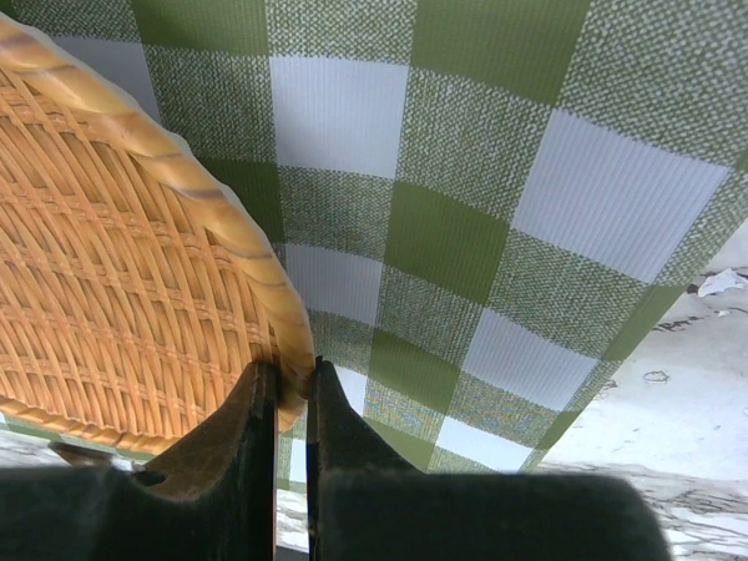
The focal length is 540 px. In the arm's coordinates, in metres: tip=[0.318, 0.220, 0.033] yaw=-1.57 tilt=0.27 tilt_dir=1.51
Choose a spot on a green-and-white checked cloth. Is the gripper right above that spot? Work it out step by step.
Green-and-white checked cloth: pixel (498, 161)
Going straight down, the gripper lands at: (308, 329)
Offset right in the picture ≈ 0.038 m
Offset up in the picture ≈ 0.069 m
Picture right, in the arm's axes = (cos(yaw), sin(yaw)) = (cos(-1.57), sin(-1.57)) = (0.001, -1.000)
Picture up, in the arm's axes = (-sin(yaw), cos(yaw)) = (1.000, 0.001)
Move = offset right × picture right + offset up × picture up = 0.038 × (0.001, -1.000) + 0.069 × (1.000, 0.001) = (0.069, -0.038) m
Target = tip + move = (0.318, 0.220) + (0.069, -0.038) = (0.387, 0.182) m
Length of the move = √(0.069² + (-0.038)²) = 0.079 m
Lined up (within 0.02 m)? 0.079 ≥ 0.02, so no
